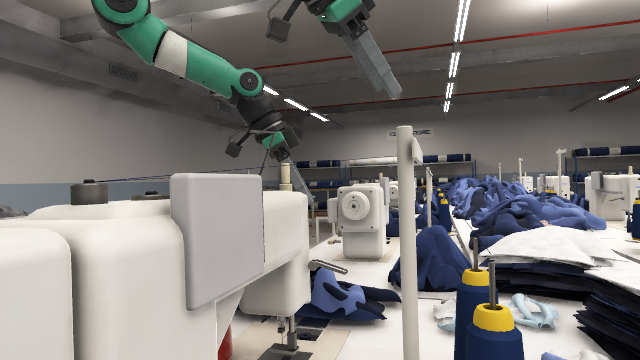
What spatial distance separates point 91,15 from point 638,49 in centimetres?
837.4

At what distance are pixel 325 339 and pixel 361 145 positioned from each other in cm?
1169.2

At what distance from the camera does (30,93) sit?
4.76m

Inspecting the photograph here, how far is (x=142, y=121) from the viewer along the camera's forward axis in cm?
658.4

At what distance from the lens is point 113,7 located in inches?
23.92

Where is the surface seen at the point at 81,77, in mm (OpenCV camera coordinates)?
(-3044, -1308, 4891)

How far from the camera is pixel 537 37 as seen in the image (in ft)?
20.89

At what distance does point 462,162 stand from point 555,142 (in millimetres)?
2666

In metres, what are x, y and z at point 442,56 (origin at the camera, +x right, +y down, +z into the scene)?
(2.298, -2.317, 7.189)

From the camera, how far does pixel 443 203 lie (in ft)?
4.92

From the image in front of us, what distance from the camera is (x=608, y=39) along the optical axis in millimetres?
6432

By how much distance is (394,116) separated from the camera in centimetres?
1185.3

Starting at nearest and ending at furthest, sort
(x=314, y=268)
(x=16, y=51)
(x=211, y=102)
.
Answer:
(x=314, y=268), (x=16, y=51), (x=211, y=102)

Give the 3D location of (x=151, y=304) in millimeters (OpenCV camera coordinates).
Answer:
(-98, 72, 222)

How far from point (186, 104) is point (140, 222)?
714.7 centimetres

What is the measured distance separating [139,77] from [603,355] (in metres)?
6.25

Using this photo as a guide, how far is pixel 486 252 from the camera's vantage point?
2.904 feet

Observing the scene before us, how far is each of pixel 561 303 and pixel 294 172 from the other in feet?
1.92

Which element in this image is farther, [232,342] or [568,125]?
[568,125]

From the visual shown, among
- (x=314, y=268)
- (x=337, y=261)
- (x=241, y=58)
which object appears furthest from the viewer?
(x=241, y=58)

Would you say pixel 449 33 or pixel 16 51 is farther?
pixel 449 33

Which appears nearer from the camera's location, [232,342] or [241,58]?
[232,342]

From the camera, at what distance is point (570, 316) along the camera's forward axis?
0.69 meters
